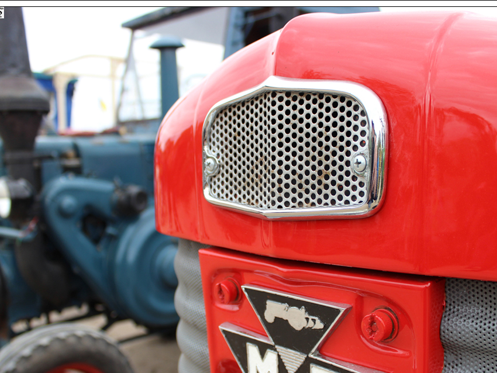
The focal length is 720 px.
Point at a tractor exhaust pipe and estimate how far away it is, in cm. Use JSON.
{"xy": [15, 97], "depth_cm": 302.7}
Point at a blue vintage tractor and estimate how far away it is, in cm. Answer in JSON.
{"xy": [44, 271], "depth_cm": 326.0}
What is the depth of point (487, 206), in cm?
119.9
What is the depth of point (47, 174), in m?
3.405
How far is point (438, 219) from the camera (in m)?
1.225
